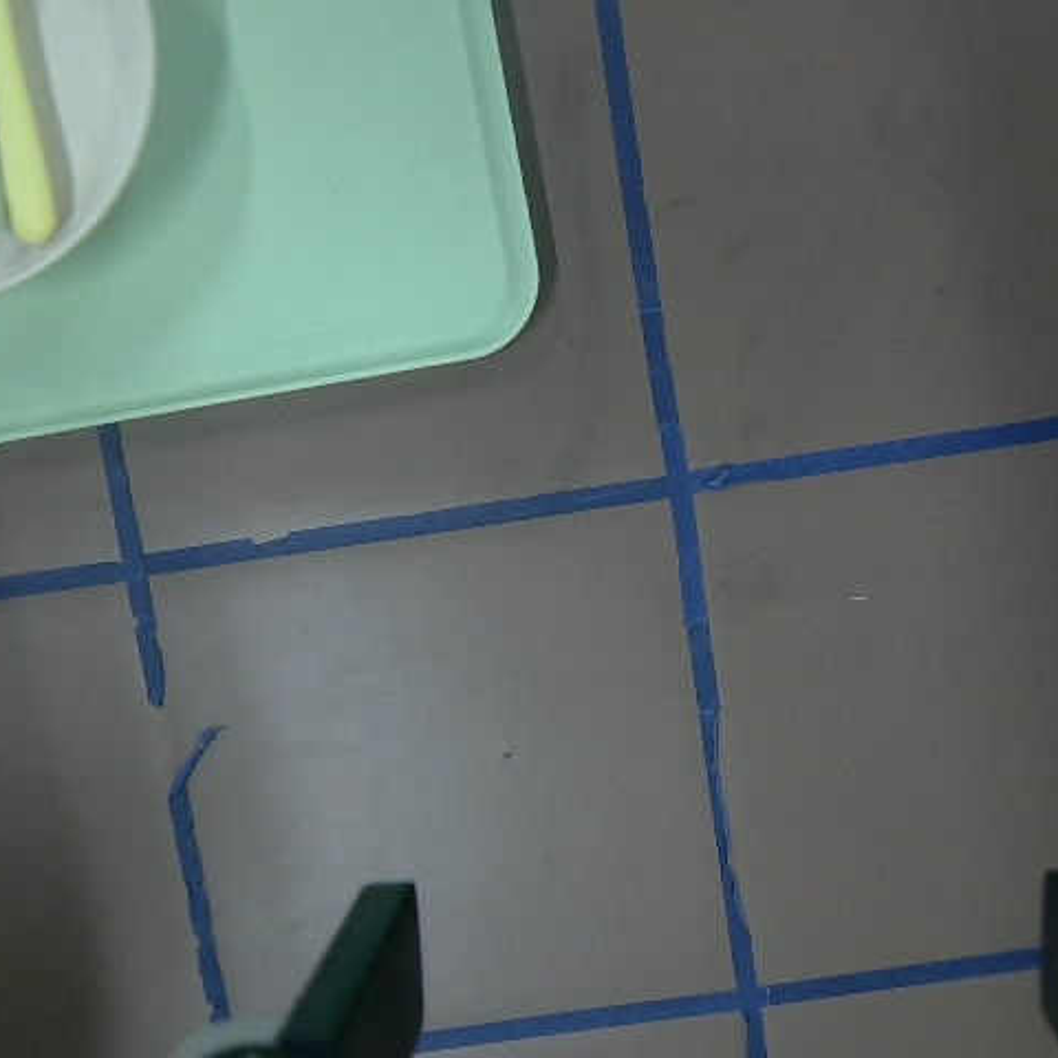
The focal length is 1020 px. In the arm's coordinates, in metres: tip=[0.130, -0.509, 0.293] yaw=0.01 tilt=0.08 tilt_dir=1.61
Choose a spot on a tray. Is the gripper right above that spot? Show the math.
Tray: at (318, 225)
Going straight down, the gripper lands at: (683, 644)
Gap right in the image ≈ -0.153 m
Gap up in the image ≈ 0.187 m
Image right, in the arm's axes = (cos(yaw), sin(yaw)) = (cos(0.01), sin(0.01)) = (1.000, 0.010)
Image up, in the arm's axes = (-sin(yaw), cos(yaw)) = (-0.010, 1.000)
Move = gap right * image right + gap up * image up = -0.153 * (1.000, 0.010) + 0.187 * (-0.010, 1.000) = (-0.155, 0.185) m
New position = tip + move = (0.130, -0.509) + (-0.155, 0.185) = (-0.025, -0.324) m
Distance to move = sqrt((-0.155)^2 + 0.185^2) = 0.241 m
Lined up (within 0.02 m)? 0.241 >= 0.02, so no
